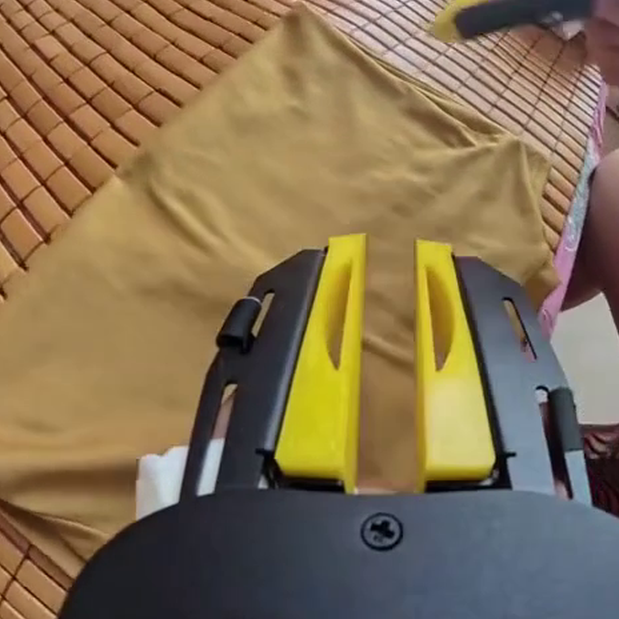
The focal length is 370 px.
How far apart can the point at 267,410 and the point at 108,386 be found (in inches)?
7.07

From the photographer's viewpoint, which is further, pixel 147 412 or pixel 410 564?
pixel 147 412

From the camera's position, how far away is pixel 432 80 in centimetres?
31.2

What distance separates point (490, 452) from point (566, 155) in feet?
1.309

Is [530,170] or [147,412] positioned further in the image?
[530,170]

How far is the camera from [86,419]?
0.680 ft

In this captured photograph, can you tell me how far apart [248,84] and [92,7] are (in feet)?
0.727

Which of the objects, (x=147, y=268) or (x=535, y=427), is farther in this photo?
(x=147, y=268)

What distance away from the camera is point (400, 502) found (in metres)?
0.055

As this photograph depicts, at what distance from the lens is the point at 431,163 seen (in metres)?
0.281

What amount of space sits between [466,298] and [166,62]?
330 mm

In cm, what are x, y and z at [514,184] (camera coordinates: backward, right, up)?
(-28.8, 18.1, 10.8)

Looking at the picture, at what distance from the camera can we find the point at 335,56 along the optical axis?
29.8cm

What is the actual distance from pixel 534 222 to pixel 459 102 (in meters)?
0.143

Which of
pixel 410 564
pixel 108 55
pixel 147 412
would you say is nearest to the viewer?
pixel 410 564

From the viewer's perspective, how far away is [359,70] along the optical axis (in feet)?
0.972

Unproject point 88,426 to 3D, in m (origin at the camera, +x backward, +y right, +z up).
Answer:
(-0.206, -0.133, -0.072)

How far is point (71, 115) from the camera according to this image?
0.256 m

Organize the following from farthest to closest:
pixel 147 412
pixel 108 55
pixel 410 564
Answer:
pixel 108 55 > pixel 147 412 > pixel 410 564

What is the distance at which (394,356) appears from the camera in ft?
0.786

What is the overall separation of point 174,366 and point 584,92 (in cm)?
56.8

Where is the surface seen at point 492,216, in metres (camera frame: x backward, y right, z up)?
(-0.277, 0.150, 0.074)

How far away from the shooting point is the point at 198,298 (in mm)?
235
